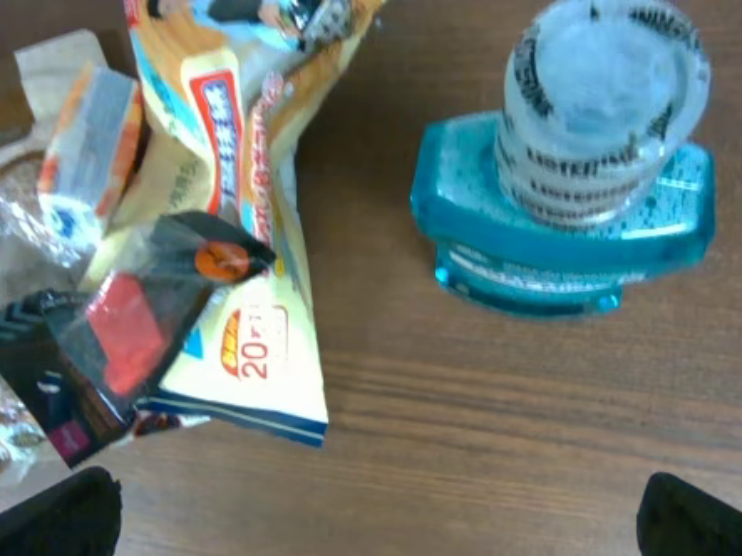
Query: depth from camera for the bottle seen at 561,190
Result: 3.7in
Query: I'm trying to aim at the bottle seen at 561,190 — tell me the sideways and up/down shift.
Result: right: 1.3in, up: 1.9in
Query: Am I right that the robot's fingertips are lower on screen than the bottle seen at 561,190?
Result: yes
